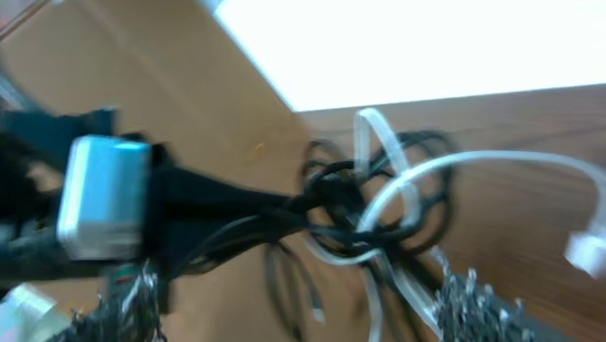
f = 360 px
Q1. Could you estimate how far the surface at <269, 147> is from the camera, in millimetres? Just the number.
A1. 985

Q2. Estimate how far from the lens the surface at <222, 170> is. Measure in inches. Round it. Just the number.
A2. 39

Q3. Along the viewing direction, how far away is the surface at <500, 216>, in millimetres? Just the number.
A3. 361

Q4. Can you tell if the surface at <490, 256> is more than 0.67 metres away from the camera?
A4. no

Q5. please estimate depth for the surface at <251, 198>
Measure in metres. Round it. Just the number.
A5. 0.20

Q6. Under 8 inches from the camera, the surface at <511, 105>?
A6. no

